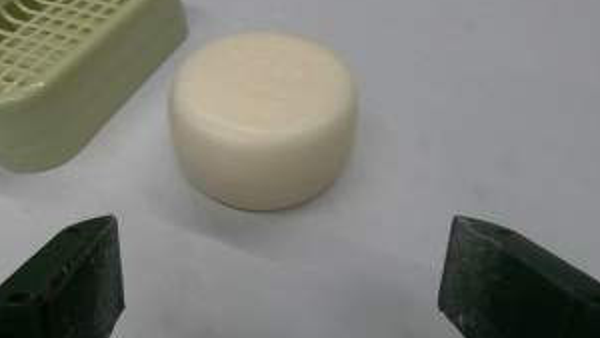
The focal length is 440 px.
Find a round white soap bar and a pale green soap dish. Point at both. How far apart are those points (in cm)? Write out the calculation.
Round white soap bar: pixel (265, 95), depth ≈ 14.1 cm
Pale green soap dish: pixel (11, 69), depth ≈ 18.6 cm
Gap across the image ≈ 11.0 cm
Depth gap = 18.6 - 14.1 = 4.5 cm
Distance = sqrt(gap across the image^2 + depth gap^2) = sqrt(11.0^2 + 4.5^2) = 11.9 cm
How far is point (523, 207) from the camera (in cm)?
15.8
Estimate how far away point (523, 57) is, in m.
0.207
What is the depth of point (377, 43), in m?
0.216
